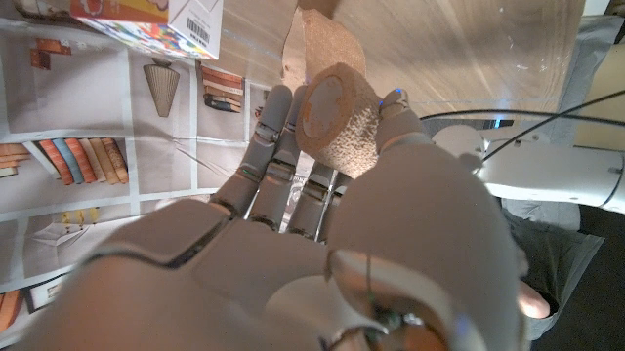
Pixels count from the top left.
Q1. distance from camera to point (471, 29)?
A1. 29.4 centimetres

Q2. Say the depth of point (91, 67).
A2. 48.7 centimetres

Q3. In this picture, how far from the camera is point (511, 86)?
A3. 44.7 centimetres

Q4. Which is farther out, point (239, 61) or point (554, 220)?
A4. Point (554, 220)

Q5. Need depth of point (92, 74) from the camera.
A5. 49.2 centimetres

